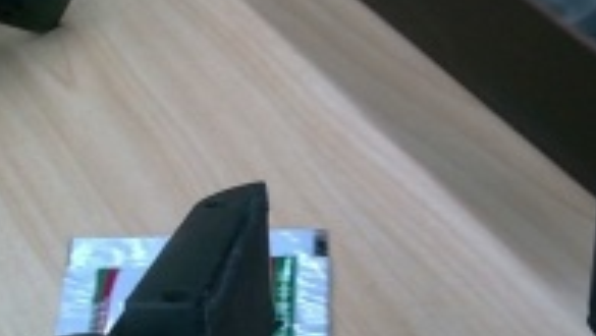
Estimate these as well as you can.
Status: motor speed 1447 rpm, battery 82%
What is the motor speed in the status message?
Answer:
The motor speed is 1447 rpm.
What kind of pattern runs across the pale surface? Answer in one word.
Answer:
Woodgrain
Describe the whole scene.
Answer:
A camera looks down on a pale wooden surface with a silvery packet near the bottom, partly covered by a black gripper finger. A dark brown band crosses the upper right corner, and a dark object pokes in at the upper left. The image is rather blurry.
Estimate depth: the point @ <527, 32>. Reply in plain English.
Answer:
It's about 17.8 centimeters away.
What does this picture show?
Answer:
It shows a shiny silver packet with green and red markings lying on a light wooden surface, partly hidden behind a black gripper finger.
